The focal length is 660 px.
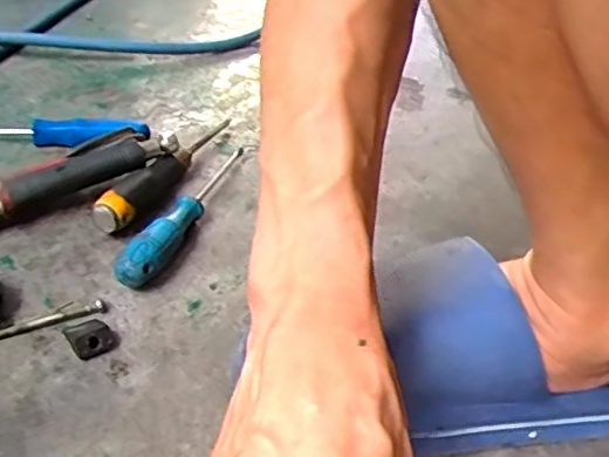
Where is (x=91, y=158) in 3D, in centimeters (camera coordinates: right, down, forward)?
(-16.2, -5.3, 49.6)

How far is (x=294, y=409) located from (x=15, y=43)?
606 millimetres

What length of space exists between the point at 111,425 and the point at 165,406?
0.102ft

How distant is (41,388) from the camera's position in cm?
37.1

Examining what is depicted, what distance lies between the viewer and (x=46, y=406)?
14.28 inches

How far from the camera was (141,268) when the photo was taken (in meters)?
0.428

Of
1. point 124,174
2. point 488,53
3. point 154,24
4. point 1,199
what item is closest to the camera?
point 488,53

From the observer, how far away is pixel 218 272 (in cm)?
46.8

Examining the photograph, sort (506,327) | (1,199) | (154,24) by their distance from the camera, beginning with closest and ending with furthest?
(506,327)
(1,199)
(154,24)

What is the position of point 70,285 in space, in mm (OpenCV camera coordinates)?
(-158, 38, 438)

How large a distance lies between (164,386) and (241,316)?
7.6 cm

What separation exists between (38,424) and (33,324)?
0.242 feet

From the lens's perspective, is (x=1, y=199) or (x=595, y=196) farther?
(x=1, y=199)

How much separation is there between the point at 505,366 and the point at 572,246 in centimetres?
7.3

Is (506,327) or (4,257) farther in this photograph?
(4,257)

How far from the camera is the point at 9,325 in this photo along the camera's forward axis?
1.333ft

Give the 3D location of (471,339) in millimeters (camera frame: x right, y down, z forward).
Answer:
(85, 57, 341)

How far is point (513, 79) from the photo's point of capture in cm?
23.4

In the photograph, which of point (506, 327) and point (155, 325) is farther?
point (155, 325)

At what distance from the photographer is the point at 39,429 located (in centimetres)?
35.1

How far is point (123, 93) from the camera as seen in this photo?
0.680m

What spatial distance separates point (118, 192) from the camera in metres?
0.481

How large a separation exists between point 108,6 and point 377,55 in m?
0.675
